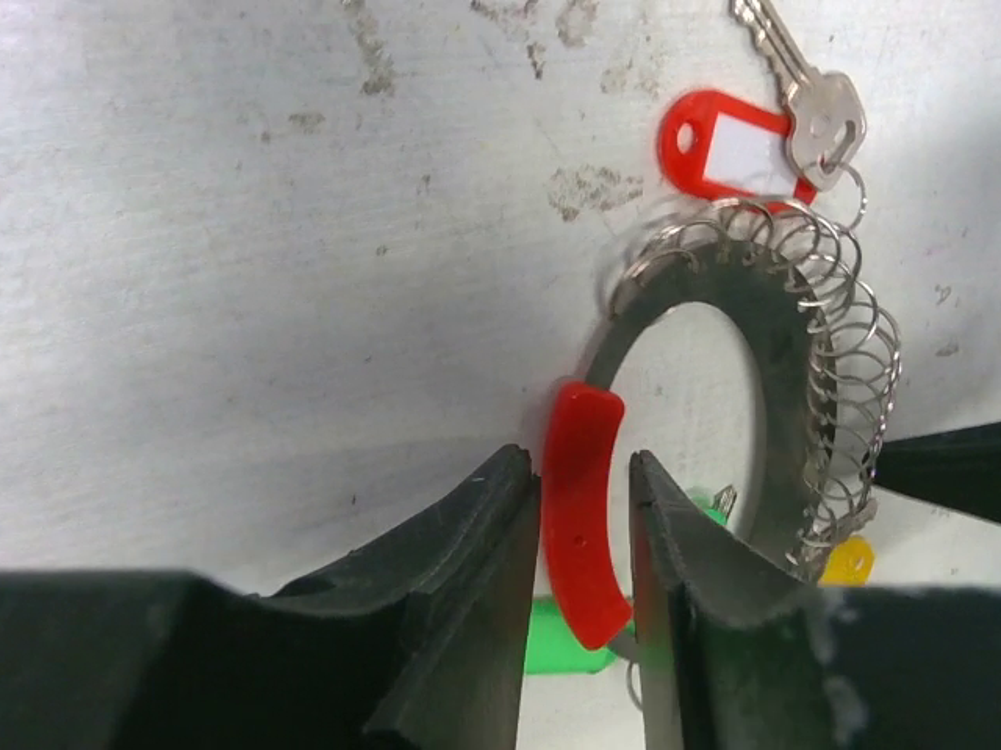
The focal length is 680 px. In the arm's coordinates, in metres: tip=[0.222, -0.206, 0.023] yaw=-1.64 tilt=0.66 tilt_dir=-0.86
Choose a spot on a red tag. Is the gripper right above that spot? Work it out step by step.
Red tag: pixel (718, 149)
Going straight down, the gripper lands at: (556, 437)
Gap right in the picture: about 0.043 m
Gap up in the picture: about 0.062 m
Picture right, in the arm's axes = (cos(yaw), sin(yaw)) = (cos(-1.64), sin(-1.64)) = (-0.069, -0.998)
Picture up, in the arm's axes = (-sin(yaw), cos(yaw)) = (0.998, -0.069)
Move = gap right * picture right + gap up * picture up = 0.043 * (-0.069, -0.998) + 0.062 * (0.998, -0.069) = (0.059, -0.047) m
New position = tip + move = (0.222, -0.206) + (0.059, -0.047) = (0.281, -0.253) m
Length of the move = sqrt(0.059^2 + (-0.047)^2) = 0.075 m
Lined up (within 0.02 m)? 0.075 >= 0.02, so no
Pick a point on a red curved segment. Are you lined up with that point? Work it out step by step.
Red curved segment: pixel (584, 533)
Going straight down, the gripper lands at: (556, 437)
Gap right in the picture: about 0.006 m
Gap up in the picture: about -0.029 m
Picture right, in the arm's axes = (cos(yaw), sin(yaw)) = (cos(-1.64), sin(-1.64)) = (-0.069, -0.998)
Picture up, in the arm's axes = (-sin(yaw), cos(yaw)) = (0.998, -0.069)
Move = gap right * picture right + gap up * picture up = 0.006 * (-0.069, -0.998) + (-0.029) * (0.998, -0.069) = (-0.029, -0.004) m
New position = tip + move = (0.222, -0.206) + (-0.029, -0.004) = (0.193, -0.210) m
Length of the move = sqrt((-0.029)^2 + (-0.004)^2) = 0.029 m
Lined up (within 0.02 m)? 0.029 >= 0.02, so no
